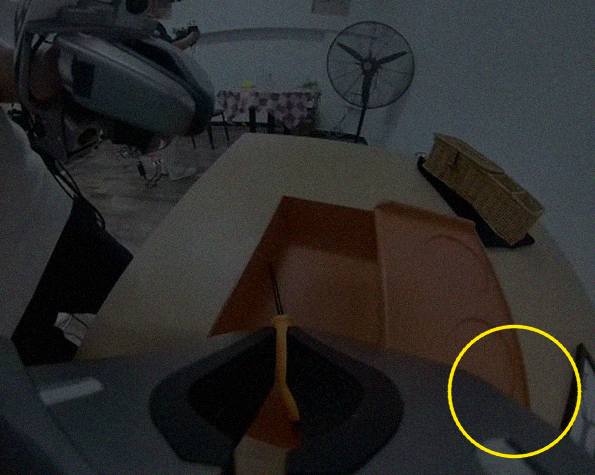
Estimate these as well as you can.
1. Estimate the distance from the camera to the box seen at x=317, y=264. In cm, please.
24.2 cm.
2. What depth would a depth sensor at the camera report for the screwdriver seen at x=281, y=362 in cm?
The depth is 9.7 cm.
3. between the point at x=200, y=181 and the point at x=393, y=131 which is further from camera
the point at x=393, y=131
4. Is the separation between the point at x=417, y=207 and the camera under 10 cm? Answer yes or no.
no
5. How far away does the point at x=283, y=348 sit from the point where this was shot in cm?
Around 9.9 cm.
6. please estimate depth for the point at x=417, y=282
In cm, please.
About 16.0 cm.
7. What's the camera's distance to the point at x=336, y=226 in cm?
25.5 cm from the camera.
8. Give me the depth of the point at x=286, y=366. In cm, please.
Roughly 9.6 cm.
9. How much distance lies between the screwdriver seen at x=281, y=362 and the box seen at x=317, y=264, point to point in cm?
~15.2 cm
